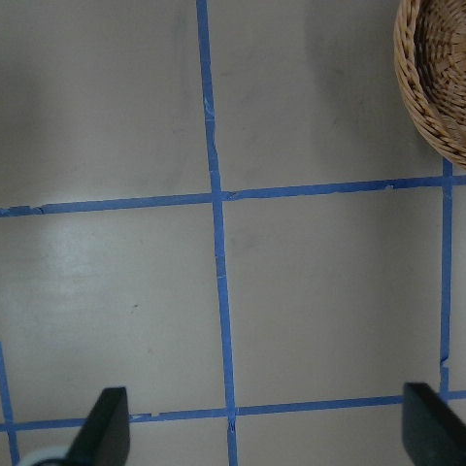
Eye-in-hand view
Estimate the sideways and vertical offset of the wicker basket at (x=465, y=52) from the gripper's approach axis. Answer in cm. 21.2 right, 19.8 up
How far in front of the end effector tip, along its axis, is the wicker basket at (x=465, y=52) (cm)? 29.3
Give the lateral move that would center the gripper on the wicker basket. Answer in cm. 21.2 right
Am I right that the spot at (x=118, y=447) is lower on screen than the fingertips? yes
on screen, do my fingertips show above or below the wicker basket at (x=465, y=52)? below
